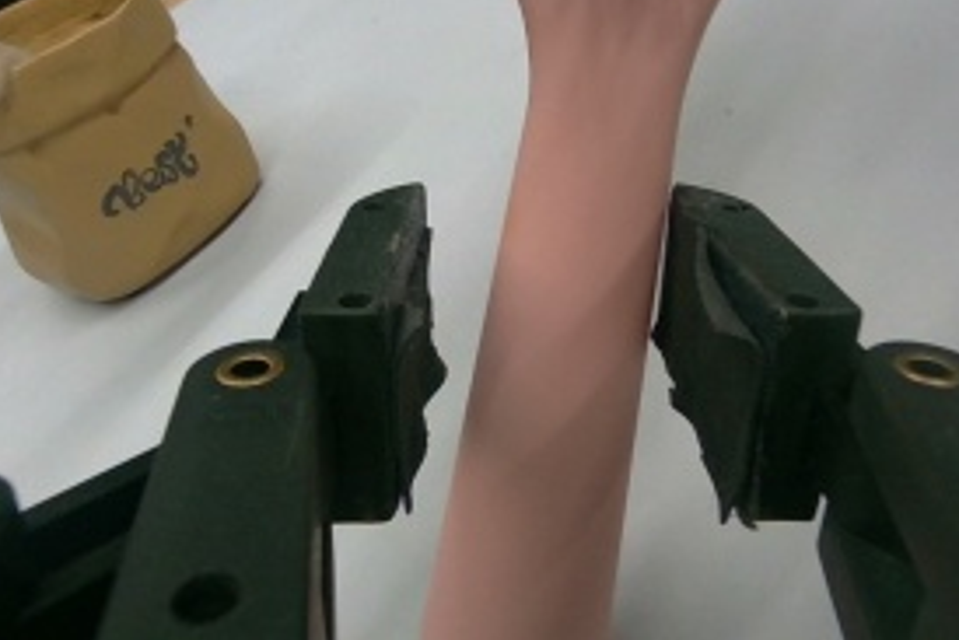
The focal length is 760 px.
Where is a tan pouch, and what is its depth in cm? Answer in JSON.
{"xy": [106, 159], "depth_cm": 22.1}
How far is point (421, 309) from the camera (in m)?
0.096
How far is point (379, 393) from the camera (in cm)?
8.1
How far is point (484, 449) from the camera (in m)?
0.100
